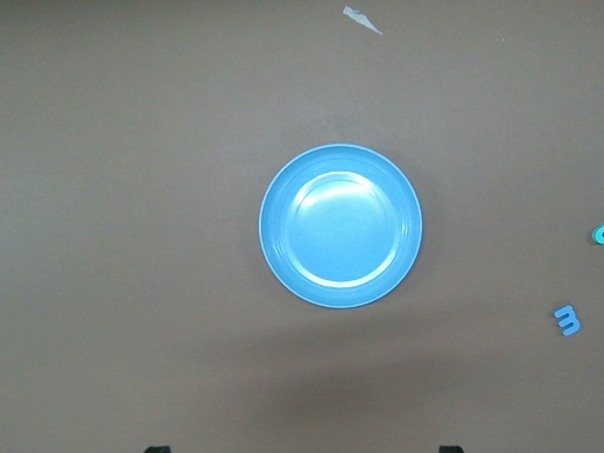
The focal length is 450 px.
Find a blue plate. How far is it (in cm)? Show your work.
Pixel: (339, 218)
Edge pixels: (340, 144), (340, 307)
Span in the image = 307 − 144 = 163 px
Real span ≈ 19.7 cm
Distance from the camera = focal length × real span / span in the image = 450 × 19.7 / 163 = 54.4 cm
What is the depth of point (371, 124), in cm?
55.3
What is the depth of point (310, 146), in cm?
55.8
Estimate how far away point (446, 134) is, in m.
0.553
